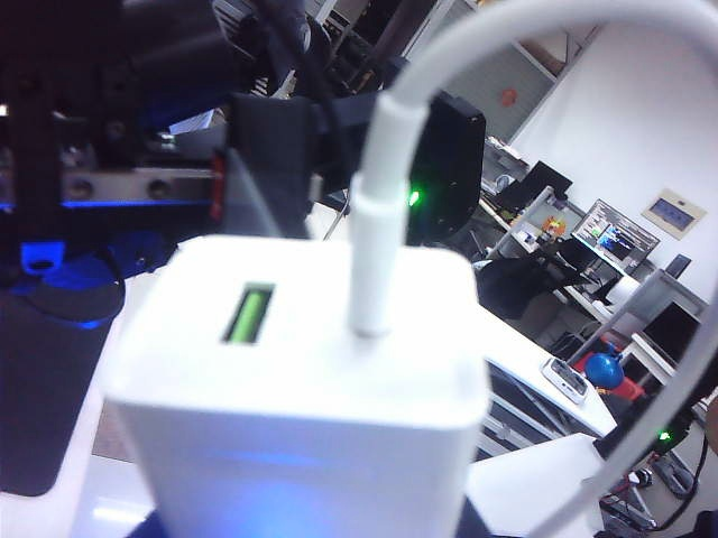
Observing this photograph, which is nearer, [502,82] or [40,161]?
[40,161]

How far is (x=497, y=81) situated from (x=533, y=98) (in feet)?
1.081

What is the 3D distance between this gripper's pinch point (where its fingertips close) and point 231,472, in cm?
3.6

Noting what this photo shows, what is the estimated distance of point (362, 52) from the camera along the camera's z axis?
435.3 centimetres

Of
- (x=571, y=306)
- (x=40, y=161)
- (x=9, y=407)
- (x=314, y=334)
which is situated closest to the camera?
(x=314, y=334)

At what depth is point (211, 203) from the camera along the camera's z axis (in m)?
0.164

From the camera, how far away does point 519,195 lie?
3558 millimetres

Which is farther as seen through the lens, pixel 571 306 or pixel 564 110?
pixel 564 110

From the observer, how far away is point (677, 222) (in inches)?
120.18

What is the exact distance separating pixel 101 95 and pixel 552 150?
3950mm

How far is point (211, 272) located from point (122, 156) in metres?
0.108

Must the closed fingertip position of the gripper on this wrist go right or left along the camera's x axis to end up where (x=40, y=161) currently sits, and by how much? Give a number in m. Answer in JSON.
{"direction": "left", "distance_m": 0.079}

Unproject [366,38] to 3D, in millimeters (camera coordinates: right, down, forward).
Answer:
(-21, -1973, 4345)

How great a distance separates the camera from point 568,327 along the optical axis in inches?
105.10

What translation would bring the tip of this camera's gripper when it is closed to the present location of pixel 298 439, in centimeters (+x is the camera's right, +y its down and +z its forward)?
(0.1, -1.9, -3.8)

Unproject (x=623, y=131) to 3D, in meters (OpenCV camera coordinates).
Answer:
(1.715, -0.937, 3.453)

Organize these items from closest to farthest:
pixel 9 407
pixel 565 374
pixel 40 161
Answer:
pixel 40 161, pixel 9 407, pixel 565 374

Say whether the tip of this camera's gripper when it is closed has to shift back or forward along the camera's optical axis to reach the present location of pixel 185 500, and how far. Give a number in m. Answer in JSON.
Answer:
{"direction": "back", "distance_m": 0.027}

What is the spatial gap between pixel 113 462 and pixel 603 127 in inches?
149.04

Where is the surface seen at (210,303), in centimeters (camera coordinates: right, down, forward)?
(-2.1, 0.4, 6.7)

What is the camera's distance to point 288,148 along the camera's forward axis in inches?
5.91

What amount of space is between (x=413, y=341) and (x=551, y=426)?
1.567 m

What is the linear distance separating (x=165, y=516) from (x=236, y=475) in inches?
0.70

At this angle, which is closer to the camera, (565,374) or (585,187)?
(565,374)

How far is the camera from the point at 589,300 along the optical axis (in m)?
2.584

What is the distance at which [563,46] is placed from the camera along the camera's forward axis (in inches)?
155.55

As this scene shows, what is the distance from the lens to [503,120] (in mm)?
4102
